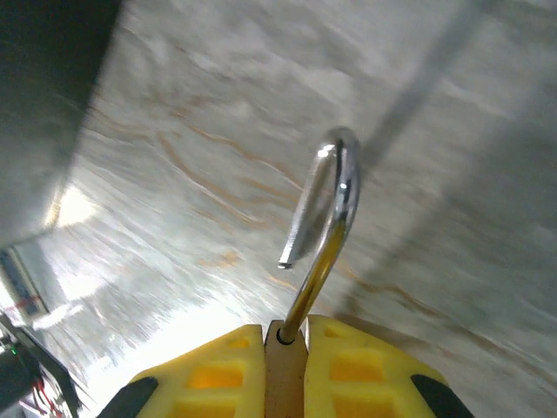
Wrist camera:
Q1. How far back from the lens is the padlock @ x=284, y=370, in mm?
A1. 73 millimeters, roughly.

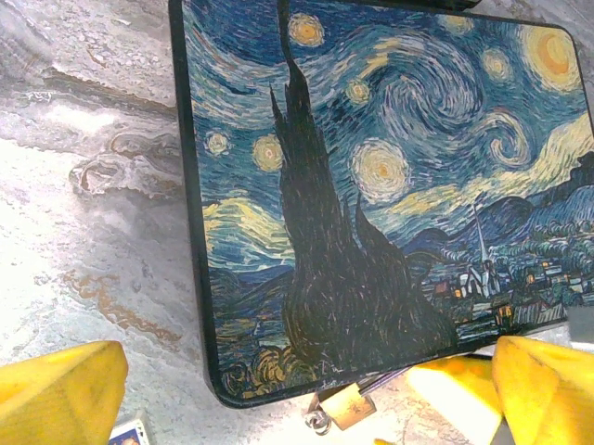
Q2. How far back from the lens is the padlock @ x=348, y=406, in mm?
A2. 219 millimeters, roughly.

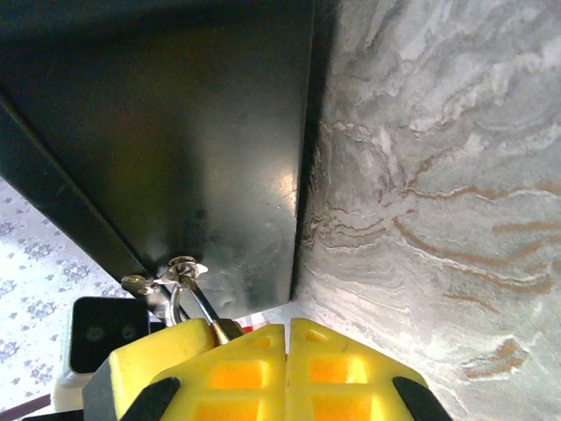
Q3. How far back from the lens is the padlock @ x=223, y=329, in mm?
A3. 124 millimeters, roughly.

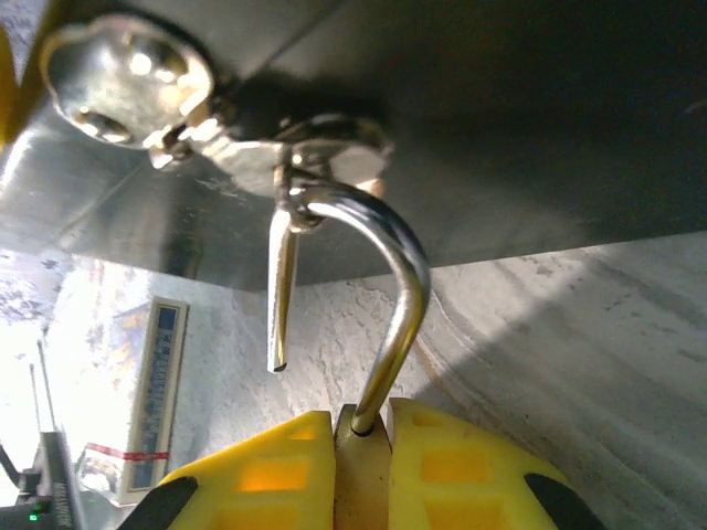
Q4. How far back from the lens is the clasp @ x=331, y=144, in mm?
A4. 61 millimeters, roughly.

